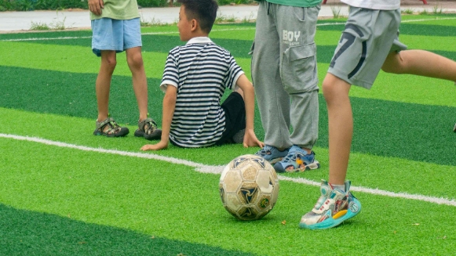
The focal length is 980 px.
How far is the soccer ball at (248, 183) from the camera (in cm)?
453.1
